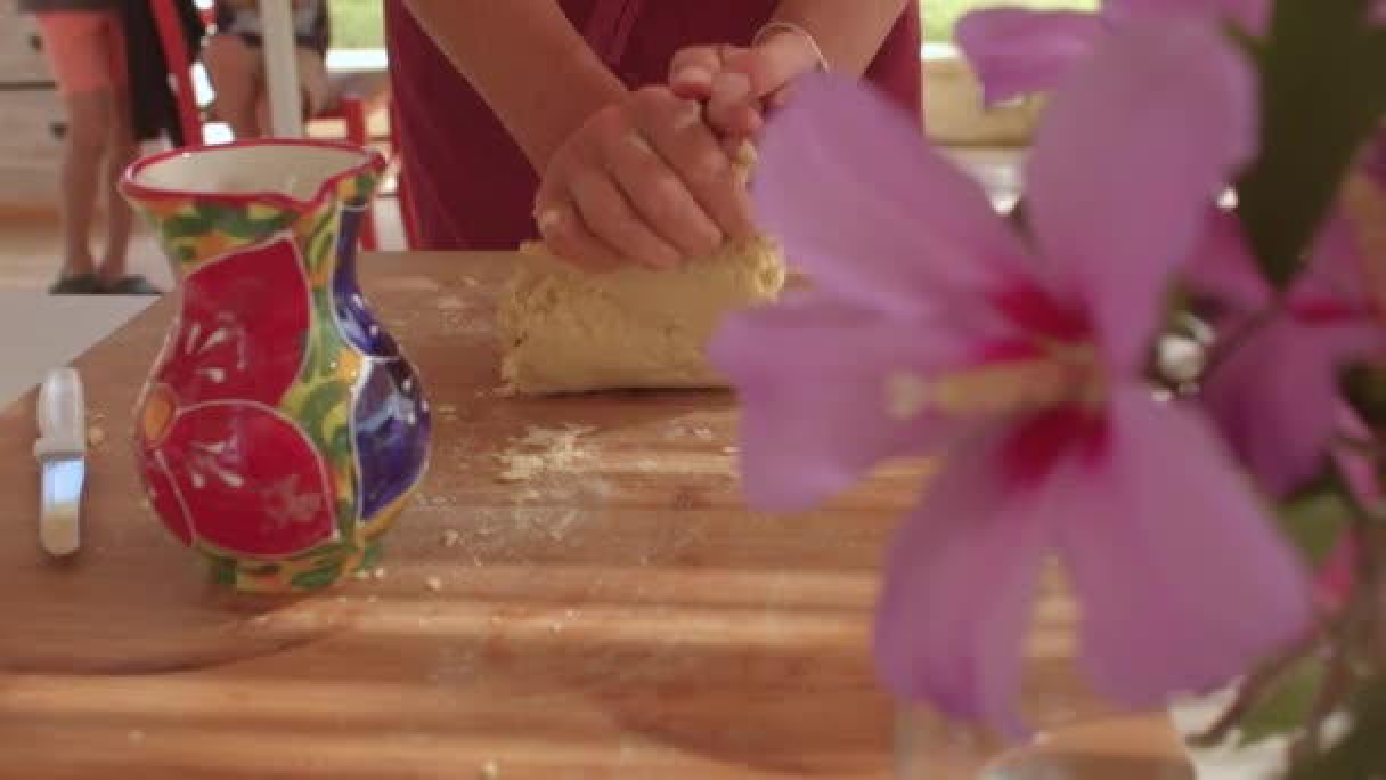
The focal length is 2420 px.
**Question:** In this image, is the colorful painted pitcher at (272, 368) narrower than 0.24 m? Reply YES or NO.
**Answer:** YES

**Question:** Measure the straight-line distance from the colorful painted pitcher at (272, 368) to the dough at (628, 320). Tell me briefly.
**Answer:** Just about 0.275 m.

**Question:** How much is the width of the white plastic utensil at (62, 459)? Tell me briefly.
**Answer:** My estimate is 0.023 m.

**Question:** Along whichever side is longest, how long is the colorful painted pitcher at (272, 368)? Tell me briefly.
**Answer:** Somewhere around 0.176 m.

**Question:** Which has the larger depth value, the white plastic utensil at (62, 459) or the colorful painted pitcher at (272, 368)? Tell me briefly.
**Answer:** The farther one is the white plastic utensil.

**Question:** how far away is the dough at (628, 320) from the camera in this shot
Tell me briefly.
**Answer:** Around 1.194 m.

